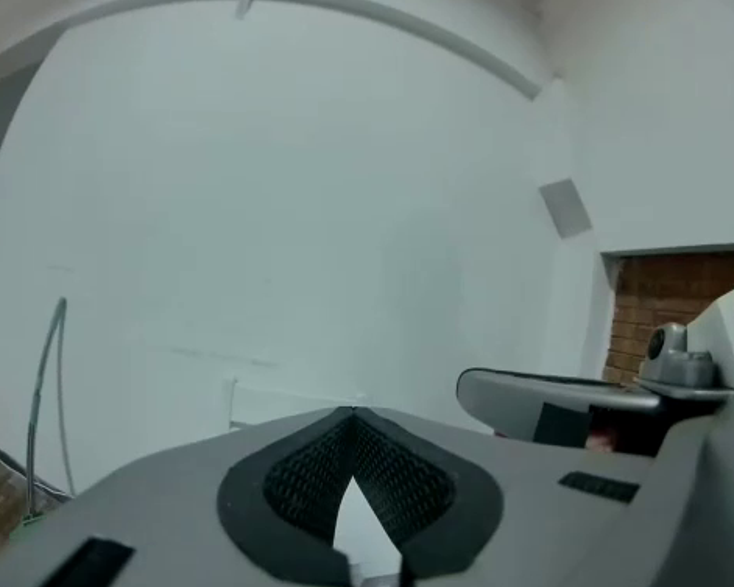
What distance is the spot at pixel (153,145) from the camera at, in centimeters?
42.4 centimeters.

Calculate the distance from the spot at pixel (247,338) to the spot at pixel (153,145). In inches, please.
23.4 inches.

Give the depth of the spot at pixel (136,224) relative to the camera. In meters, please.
0.431 meters.

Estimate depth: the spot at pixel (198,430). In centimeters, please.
49.4 centimeters.

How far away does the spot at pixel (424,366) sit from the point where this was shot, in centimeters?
66.0 centimeters.

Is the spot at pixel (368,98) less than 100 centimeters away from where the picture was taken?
Yes.

